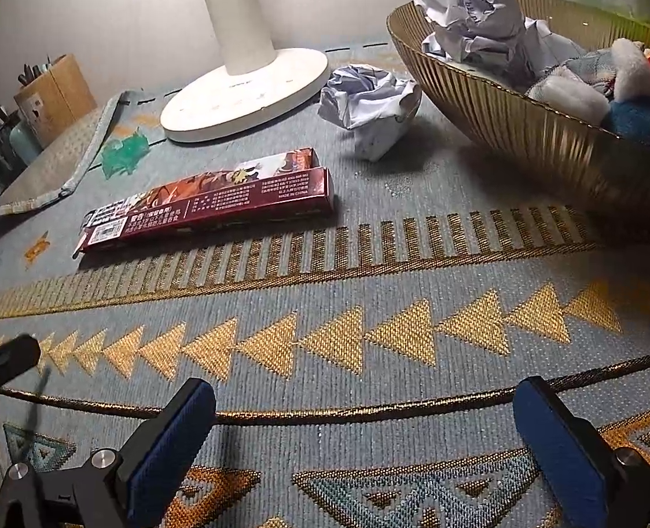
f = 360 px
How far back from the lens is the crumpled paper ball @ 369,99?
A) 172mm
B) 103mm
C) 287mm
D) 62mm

A)

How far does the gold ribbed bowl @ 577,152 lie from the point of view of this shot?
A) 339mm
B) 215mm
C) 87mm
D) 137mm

C)

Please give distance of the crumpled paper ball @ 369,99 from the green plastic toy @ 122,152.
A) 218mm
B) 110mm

A)

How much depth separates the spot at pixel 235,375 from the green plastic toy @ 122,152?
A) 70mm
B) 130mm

B)

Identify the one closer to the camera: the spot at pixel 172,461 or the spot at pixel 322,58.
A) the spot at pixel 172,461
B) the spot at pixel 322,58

A)

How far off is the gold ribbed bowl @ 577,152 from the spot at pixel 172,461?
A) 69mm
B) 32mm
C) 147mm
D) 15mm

C)

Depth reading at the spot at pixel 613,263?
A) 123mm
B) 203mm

A)

